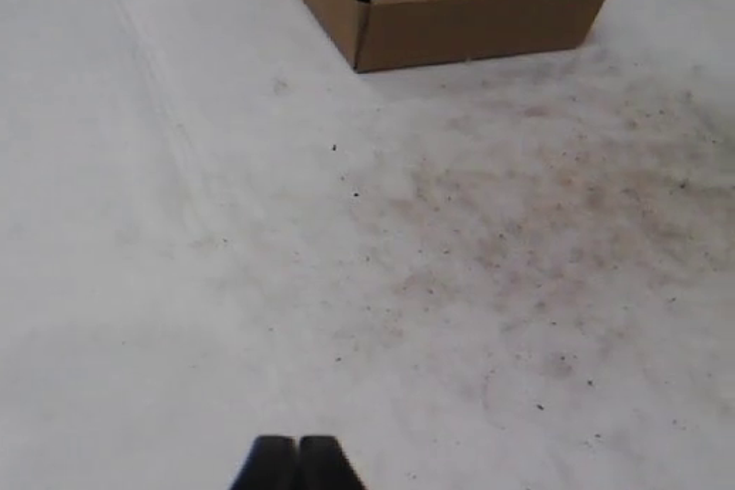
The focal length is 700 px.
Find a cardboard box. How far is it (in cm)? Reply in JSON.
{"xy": [518, 17], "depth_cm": 38.7}
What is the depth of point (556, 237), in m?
0.306
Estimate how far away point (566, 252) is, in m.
0.300
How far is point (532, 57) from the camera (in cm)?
41.2
